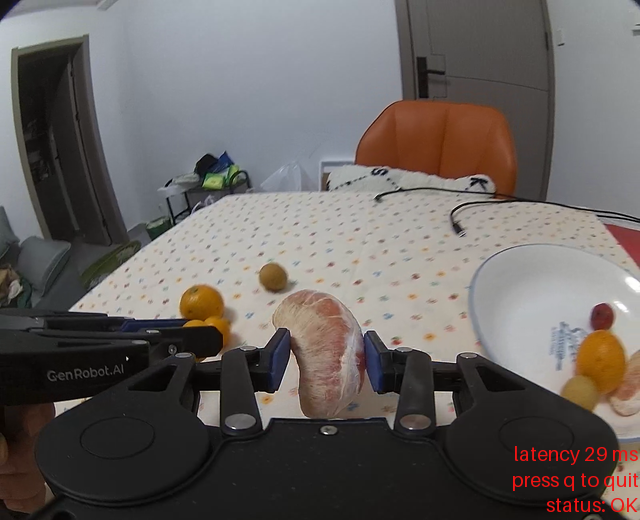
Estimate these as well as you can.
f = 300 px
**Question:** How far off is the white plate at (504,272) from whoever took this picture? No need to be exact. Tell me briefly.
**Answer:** About 0.22 metres from the camera.

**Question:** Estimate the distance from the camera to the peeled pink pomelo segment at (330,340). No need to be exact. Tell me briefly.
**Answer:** 0.12 metres from the camera.

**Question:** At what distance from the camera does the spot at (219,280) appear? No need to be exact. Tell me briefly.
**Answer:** 0.31 metres.

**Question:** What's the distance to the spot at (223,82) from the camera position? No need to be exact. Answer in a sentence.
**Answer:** It's roughly 1.59 metres from the lens.

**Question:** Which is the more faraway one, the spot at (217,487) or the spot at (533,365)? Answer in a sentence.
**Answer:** The farther one is the spot at (533,365).

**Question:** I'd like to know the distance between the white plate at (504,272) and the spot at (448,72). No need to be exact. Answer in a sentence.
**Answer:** That's roughly 1.52 metres.

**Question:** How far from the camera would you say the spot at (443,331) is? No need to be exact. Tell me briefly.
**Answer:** 0.22 metres, roughly.

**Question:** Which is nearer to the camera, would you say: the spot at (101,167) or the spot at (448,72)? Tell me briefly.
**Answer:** the spot at (448,72)

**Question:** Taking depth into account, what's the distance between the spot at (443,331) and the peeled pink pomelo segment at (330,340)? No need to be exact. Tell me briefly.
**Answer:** Best guess: 0.13 metres.

